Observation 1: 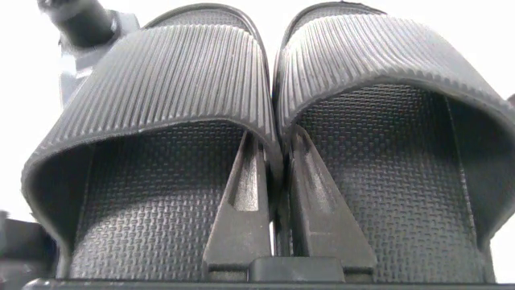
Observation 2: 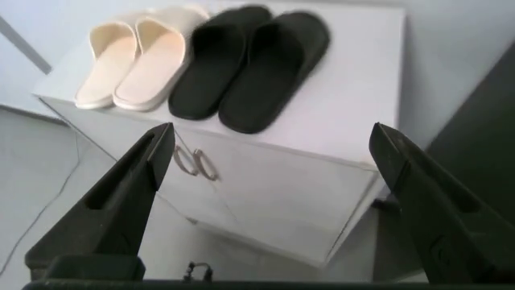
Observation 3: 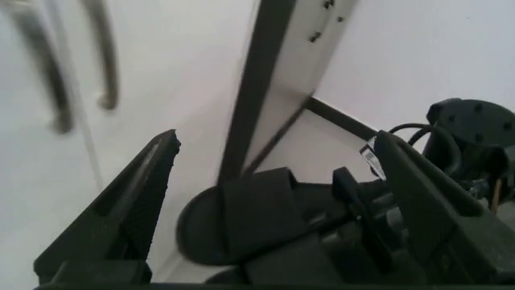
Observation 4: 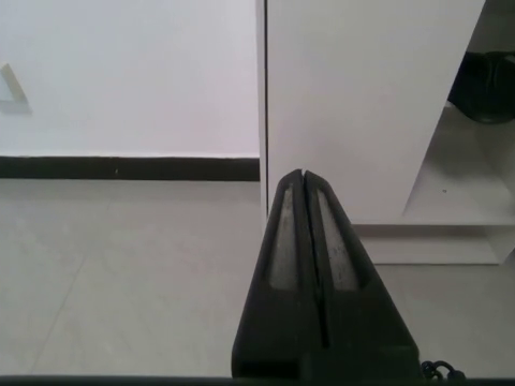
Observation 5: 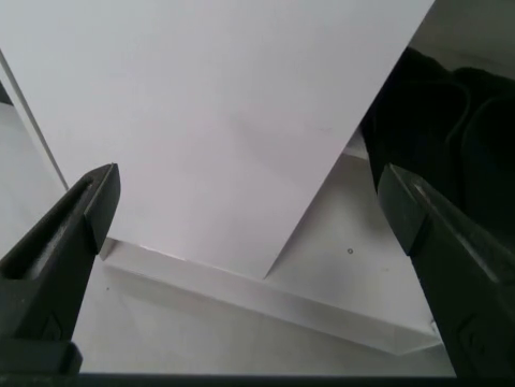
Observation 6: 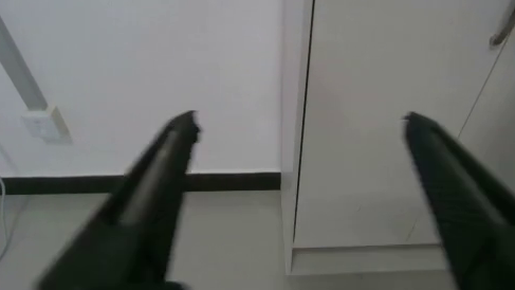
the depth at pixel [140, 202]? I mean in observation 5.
about 36.7 centimeters

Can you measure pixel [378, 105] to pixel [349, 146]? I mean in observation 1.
about 2.7 centimeters

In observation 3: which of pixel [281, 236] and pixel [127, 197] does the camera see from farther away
pixel [281, 236]

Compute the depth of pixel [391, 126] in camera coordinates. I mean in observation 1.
about 12.9 centimeters

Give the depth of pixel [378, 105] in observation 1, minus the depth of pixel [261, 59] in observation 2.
-22.8 centimeters

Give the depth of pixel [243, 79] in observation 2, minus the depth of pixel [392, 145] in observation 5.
5.3 centimeters

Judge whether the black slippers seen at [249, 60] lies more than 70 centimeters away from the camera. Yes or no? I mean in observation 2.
no

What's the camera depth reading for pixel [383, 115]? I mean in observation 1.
about 13.1 centimeters

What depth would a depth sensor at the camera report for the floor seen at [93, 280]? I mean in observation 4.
about 61.8 centimeters

